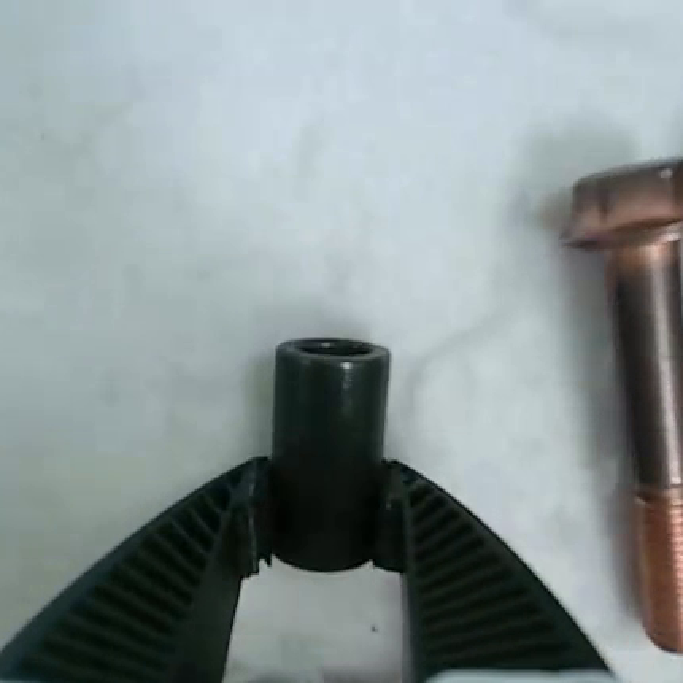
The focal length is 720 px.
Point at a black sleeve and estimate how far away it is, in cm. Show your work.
Pixel: (331, 416)
Edges: (318, 570), (333, 338)
Apparent size = √((333 - 318)² + (570 - 338)²) = 232 px
Actual size ≈ 4.1 cm
Distance from the camera = focal length × actual size / apparent size = 720 × 4.1 / 232 = 12.7 cm
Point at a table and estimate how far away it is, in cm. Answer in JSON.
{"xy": [30, 239], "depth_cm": 13.3}
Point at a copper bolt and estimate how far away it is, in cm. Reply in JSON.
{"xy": [656, 399], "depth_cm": 11.6}
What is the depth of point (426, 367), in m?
0.128
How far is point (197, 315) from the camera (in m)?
0.131
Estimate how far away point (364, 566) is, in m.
0.140
